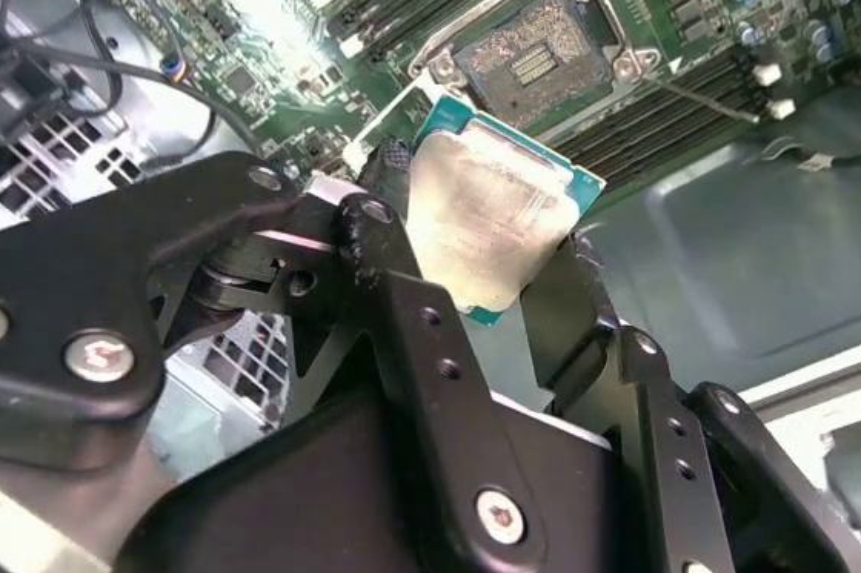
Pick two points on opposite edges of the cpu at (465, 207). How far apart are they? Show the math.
True size ≈ 4.1 cm
Opposite edges: (409, 175), (551, 256)
Apparent size = √((551 - 409)² + (256 - 175)²) = 163 px
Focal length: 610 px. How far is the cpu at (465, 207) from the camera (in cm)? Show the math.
Distance = focal length · true size / apparent size = 610 · 4.1 / 163 = 15.3 cm
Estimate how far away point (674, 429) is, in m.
0.10
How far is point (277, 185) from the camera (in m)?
0.10
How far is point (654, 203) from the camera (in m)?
0.32
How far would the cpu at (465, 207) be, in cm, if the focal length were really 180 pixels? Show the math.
Distance = focal length · true size / apparent size = 180 · 4.1 / 163 = 4.5 cm
